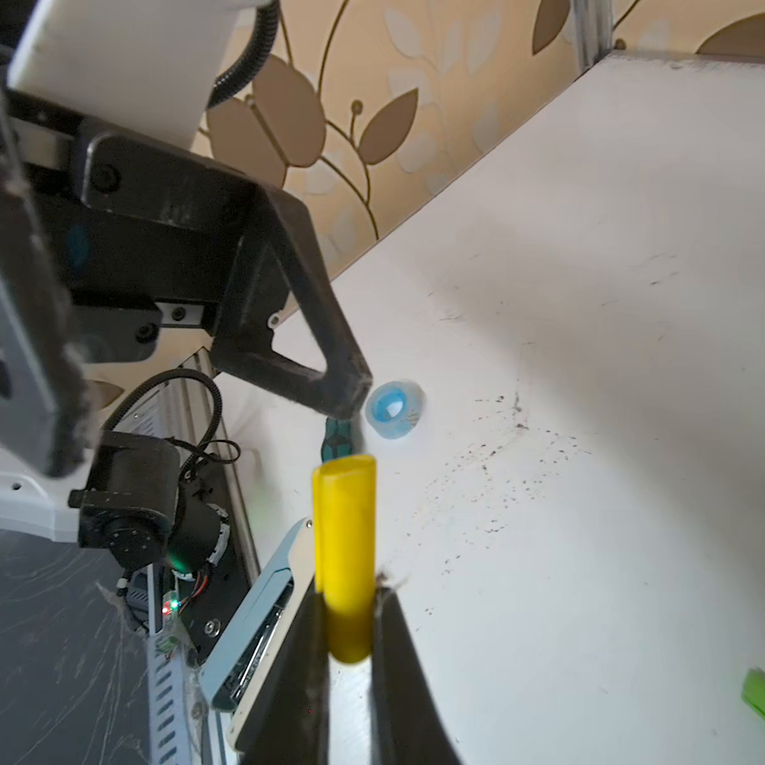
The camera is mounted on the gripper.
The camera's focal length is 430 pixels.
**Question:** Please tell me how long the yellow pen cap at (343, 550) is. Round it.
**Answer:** About 0.04 meters.

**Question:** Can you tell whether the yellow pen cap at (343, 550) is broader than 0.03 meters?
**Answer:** Nope.

